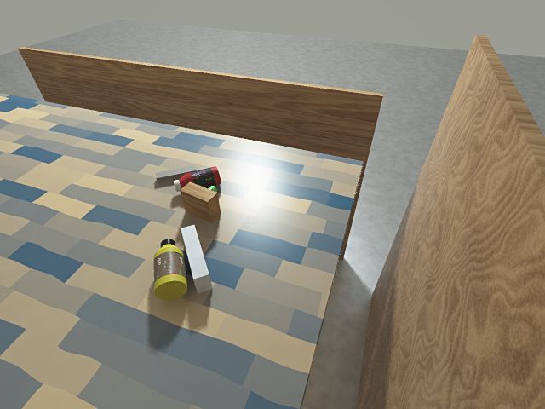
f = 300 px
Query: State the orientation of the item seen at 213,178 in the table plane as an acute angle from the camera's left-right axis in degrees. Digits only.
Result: 25
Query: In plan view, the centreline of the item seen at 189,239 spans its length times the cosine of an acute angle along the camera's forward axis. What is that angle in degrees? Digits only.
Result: 22
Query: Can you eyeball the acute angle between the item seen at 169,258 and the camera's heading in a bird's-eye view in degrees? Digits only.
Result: 17
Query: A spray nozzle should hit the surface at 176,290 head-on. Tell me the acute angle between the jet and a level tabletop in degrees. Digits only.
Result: 0
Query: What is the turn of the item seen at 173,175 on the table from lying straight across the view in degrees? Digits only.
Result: 19
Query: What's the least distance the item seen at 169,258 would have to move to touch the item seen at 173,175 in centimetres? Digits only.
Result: 26.2
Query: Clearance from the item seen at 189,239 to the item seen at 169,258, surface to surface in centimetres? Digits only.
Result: 0.7
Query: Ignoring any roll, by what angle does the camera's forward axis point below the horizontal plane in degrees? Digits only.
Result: 42
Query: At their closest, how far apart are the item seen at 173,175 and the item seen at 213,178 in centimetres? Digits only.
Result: 3.2
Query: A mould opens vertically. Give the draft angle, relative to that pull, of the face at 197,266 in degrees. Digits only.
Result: 90
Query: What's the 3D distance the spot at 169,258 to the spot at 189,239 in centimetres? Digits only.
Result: 6.5
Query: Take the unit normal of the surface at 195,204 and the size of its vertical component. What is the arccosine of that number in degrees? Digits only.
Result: 90
